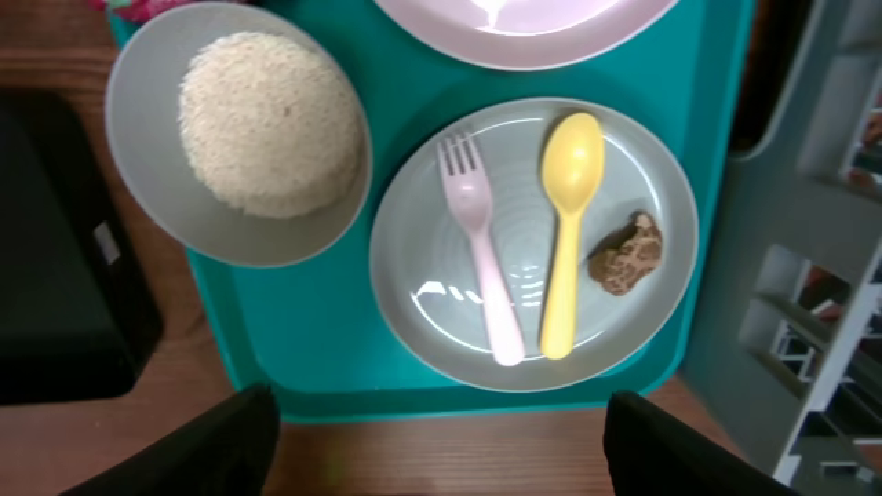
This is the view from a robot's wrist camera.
Say whether the teal tray @ x=308, y=342 is less than 100 mm from the pincer tips. -> no
sideways move needed to align with the small bowl @ x=245, y=240? Use millimetres. -> It comes to 105 mm to the left.
400 mm forward along the gripper axis — would that still leave it short of the small bowl @ x=245, y=240? -> no
